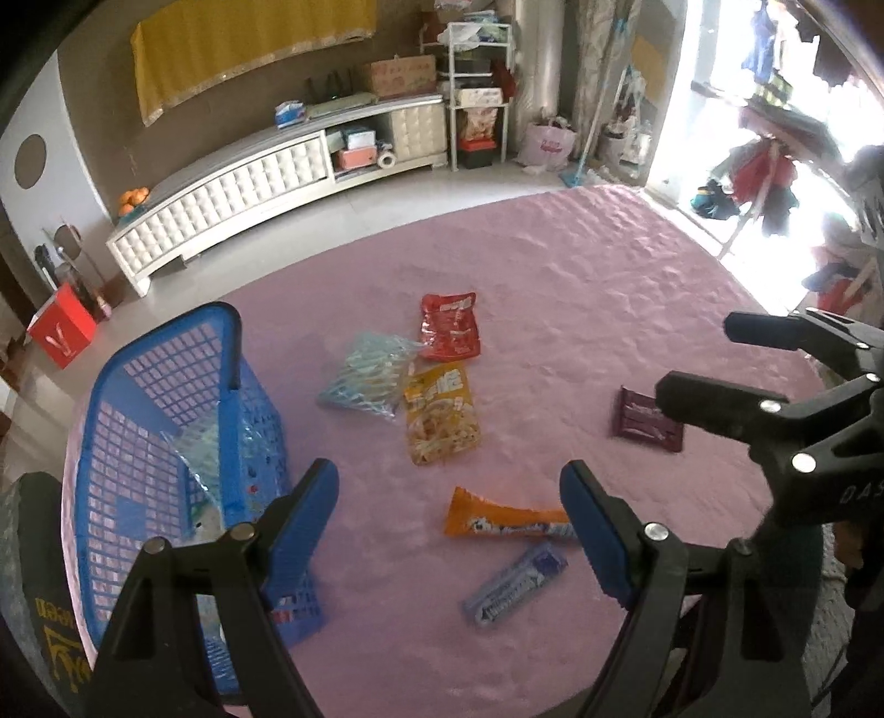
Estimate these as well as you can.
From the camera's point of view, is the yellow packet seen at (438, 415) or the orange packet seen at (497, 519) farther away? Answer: The yellow packet is farther.
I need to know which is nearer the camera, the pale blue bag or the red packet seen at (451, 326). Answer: The pale blue bag sits closer.
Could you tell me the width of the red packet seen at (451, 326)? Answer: I'd estimate 5.8 cm.
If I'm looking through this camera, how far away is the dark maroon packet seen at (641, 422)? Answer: Roughly 27.5 cm.
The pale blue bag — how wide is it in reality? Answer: About 6.1 cm across.
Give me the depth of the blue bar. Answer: It's roughly 19.8 cm from the lens.
